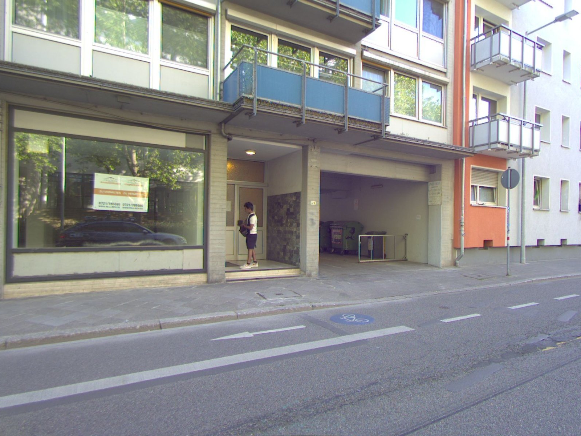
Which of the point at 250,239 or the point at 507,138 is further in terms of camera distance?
the point at 507,138

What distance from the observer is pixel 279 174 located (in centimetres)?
1079

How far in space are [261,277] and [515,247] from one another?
11.2 m

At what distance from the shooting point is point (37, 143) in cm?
714

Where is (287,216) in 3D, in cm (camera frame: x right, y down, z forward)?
(-7, -4, 1018)

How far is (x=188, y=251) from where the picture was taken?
321 inches

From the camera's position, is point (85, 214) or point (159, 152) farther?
point (85, 214)

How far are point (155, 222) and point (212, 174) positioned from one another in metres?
8.51

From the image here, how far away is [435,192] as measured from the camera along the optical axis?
12.0 meters

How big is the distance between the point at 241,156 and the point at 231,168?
1.64ft

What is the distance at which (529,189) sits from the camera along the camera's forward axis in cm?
1418

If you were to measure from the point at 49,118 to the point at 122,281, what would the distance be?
328 cm

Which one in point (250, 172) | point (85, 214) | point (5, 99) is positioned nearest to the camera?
point (5, 99)

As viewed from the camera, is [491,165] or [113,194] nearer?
[113,194]

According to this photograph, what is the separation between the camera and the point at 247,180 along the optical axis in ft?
36.9

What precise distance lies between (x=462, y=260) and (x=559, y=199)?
7.28 meters

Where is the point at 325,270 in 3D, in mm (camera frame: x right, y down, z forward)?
(986, 1407, 9895)

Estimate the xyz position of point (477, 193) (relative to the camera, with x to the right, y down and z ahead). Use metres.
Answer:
(7.08, -0.87, 13.27)

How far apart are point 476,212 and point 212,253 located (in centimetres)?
960

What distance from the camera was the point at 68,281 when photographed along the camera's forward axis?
703 centimetres

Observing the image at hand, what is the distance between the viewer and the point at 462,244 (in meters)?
12.5

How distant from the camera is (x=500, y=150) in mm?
12349

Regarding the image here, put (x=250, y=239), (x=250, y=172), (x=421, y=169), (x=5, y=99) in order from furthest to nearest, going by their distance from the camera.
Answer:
(x=421, y=169), (x=250, y=172), (x=250, y=239), (x=5, y=99)
